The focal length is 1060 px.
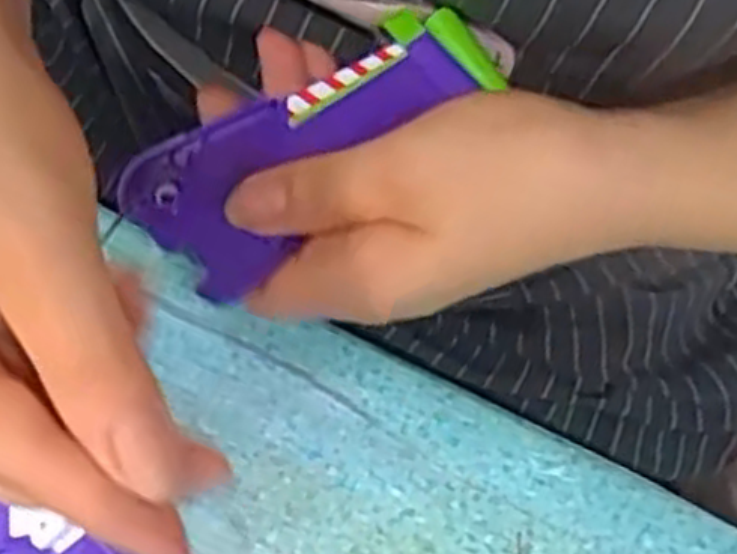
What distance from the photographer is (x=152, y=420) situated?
225mm

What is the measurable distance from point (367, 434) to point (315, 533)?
3.5 centimetres

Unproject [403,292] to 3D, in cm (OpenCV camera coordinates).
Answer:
(0.9, 0.5, 29.3)

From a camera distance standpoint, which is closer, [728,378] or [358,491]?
[358,491]

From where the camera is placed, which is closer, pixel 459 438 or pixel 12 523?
pixel 12 523

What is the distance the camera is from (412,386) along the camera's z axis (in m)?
0.34

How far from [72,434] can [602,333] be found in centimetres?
30.9

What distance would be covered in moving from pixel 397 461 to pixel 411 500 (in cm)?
1.3

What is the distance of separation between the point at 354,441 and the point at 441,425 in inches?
1.12

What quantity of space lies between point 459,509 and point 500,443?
2.5 centimetres

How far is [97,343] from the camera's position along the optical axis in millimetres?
217

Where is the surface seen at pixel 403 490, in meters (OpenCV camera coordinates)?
(0.011, 0.067, 0.332)

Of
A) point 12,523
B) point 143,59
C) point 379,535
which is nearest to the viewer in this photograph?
point 12,523

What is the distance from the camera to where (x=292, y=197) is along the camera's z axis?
30.3cm

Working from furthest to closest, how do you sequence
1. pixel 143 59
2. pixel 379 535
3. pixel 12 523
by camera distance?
pixel 143 59
pixel 379 535
pixel 12 523

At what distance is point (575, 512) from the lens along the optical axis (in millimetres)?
333

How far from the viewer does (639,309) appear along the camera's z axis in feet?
1.58

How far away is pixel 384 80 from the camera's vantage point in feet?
1.09

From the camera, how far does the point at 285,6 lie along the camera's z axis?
360 mm

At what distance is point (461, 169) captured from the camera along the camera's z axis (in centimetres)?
28.3

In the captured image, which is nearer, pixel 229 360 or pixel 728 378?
pixel 229 360

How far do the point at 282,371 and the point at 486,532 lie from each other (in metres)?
0.08

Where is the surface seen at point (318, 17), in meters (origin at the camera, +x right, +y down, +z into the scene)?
(-0.018, -0.088, 0.363)
